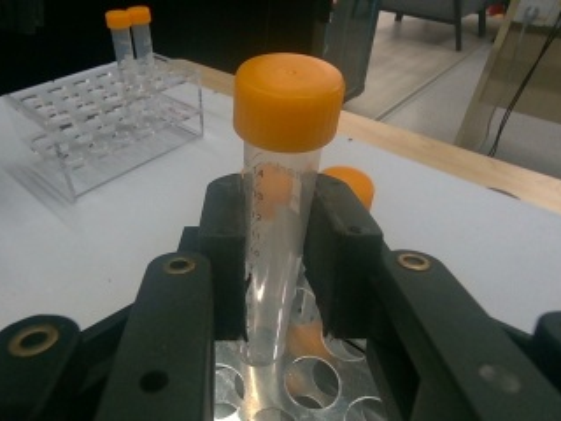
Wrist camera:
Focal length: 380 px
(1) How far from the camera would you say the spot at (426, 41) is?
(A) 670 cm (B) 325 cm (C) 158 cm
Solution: (B) 325 cm
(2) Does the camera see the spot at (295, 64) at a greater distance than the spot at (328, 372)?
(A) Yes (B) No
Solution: (B) No
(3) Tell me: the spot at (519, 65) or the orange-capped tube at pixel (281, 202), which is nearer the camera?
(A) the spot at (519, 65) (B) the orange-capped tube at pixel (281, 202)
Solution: (B) the orange-capped tube at pixel (281, 202)
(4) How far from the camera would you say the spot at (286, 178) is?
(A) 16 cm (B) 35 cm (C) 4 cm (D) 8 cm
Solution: (D) 8 cm
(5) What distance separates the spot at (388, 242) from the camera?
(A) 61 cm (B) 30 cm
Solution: (B) 30 cm
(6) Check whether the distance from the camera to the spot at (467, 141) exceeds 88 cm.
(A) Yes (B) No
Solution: (A) Yes
